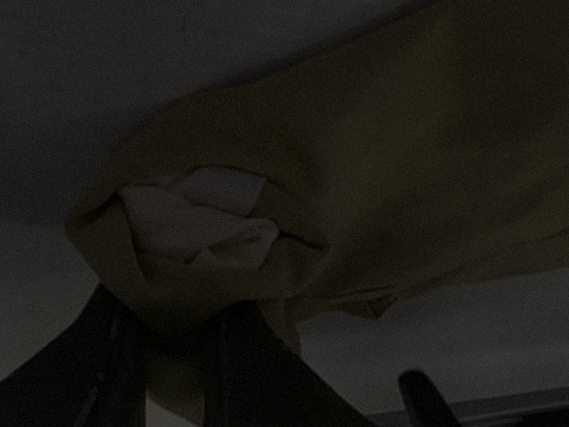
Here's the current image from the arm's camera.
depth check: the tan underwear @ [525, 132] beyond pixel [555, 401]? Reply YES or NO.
NO.

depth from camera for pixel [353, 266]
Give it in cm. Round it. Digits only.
16

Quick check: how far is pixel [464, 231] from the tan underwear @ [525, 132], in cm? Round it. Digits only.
3

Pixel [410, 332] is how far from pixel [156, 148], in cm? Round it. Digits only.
16

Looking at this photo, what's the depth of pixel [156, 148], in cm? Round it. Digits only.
12

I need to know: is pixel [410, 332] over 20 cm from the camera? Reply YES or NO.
YES.

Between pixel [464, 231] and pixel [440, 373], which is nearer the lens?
pixel [464, 231]

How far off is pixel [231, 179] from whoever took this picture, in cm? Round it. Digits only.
12

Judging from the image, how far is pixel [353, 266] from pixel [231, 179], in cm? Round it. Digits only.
5

